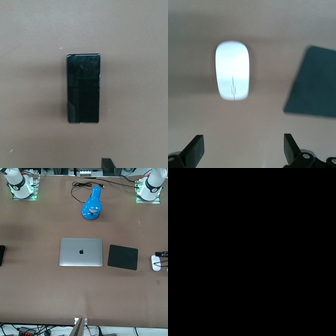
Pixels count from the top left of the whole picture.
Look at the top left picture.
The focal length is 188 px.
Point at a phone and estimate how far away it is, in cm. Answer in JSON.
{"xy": [83, 87], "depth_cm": 40.4}
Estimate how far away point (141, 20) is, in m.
0.378
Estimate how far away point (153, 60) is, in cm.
39.9
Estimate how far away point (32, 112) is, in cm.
43.5
